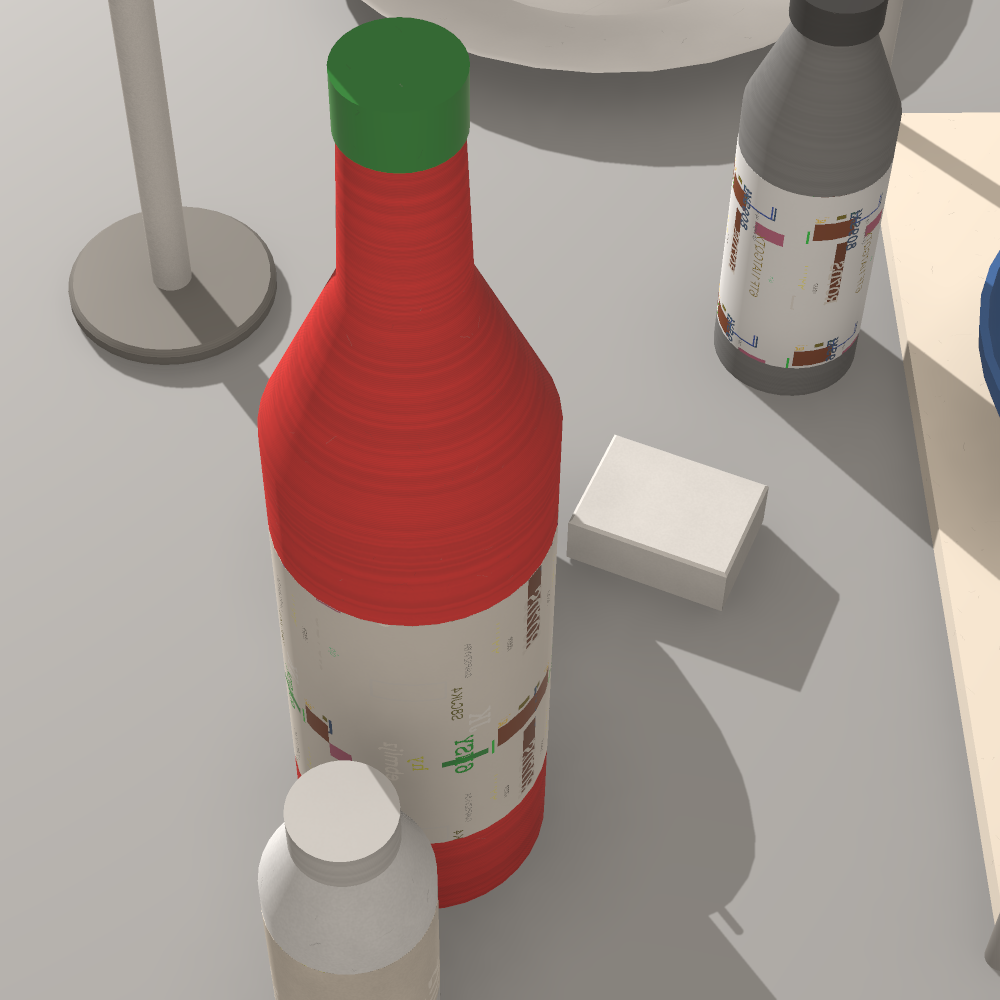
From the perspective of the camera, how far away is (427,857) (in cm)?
61.4

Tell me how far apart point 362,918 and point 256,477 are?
0.776 feet

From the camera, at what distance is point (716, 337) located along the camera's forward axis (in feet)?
2.72

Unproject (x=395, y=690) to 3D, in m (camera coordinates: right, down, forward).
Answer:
(-0.027, 0.050, 0.599)

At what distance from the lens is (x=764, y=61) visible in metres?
0.74

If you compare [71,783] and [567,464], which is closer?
[71,783]

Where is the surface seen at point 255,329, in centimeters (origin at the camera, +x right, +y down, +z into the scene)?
(-8.9, -6.2, 83.6)

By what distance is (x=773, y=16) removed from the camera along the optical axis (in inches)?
36.33

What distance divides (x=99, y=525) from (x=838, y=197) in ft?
0.89

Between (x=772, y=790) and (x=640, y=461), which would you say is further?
(x=640, y=461)

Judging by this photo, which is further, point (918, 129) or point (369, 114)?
point (918, 129)

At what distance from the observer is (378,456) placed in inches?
21.16

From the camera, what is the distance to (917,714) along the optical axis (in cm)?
73.9

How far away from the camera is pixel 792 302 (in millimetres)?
783

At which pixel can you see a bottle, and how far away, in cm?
(807, 199), 74.5 cm

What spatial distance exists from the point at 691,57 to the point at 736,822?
33.1cm

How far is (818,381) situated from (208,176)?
9.87 inches

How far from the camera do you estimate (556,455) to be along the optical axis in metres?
0.56
